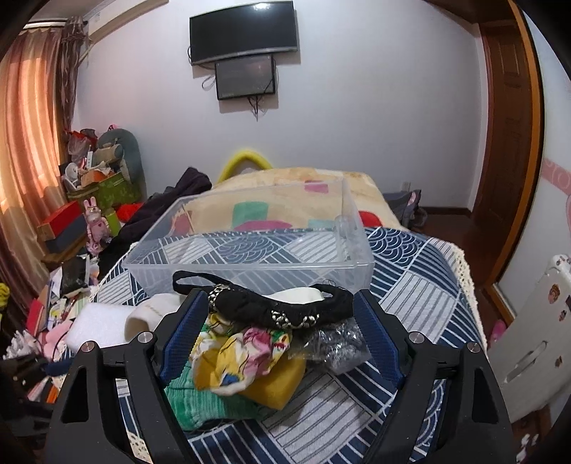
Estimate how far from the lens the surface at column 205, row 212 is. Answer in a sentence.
The camera is 33 cm from the surface at column 205, row 212.
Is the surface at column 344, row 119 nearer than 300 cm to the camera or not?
Yes
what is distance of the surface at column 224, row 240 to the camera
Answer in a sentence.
It's about 34 cm away.
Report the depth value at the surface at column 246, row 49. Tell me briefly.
Roughly 103 cm from the viewpoint.
